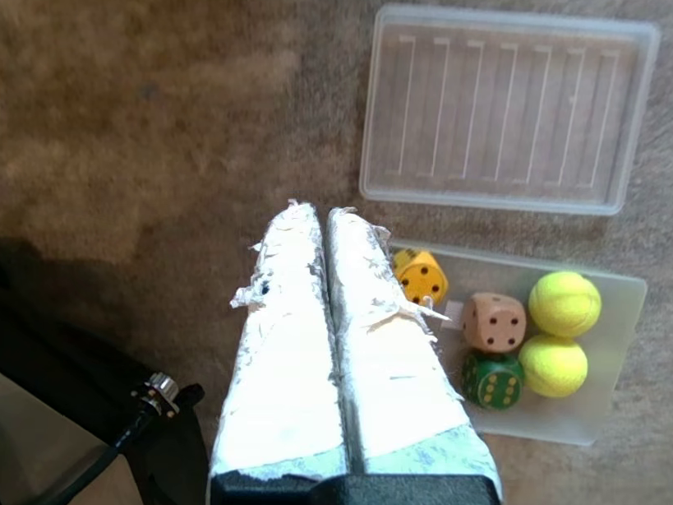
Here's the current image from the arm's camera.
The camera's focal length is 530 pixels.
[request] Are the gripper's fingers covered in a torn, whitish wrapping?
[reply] Yes, both fingers have a whitish covering that is torn and ragged in places.
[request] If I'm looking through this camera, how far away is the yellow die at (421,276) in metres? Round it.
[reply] 0.53
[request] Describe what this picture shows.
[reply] A gripper with two whitish wrapped fingers is above a brown surface, beside a clear plastic container of dice and yellow-green balls, with a clear ribbed plastic piece lying nearby.
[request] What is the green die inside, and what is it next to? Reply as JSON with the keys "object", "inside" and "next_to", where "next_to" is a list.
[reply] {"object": "green die", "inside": "clear plastic container", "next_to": ["pinkish-brown die", "yellow-green ball"]}
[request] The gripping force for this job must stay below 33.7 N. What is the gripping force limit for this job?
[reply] The gripping force must stay below 33.7 N.
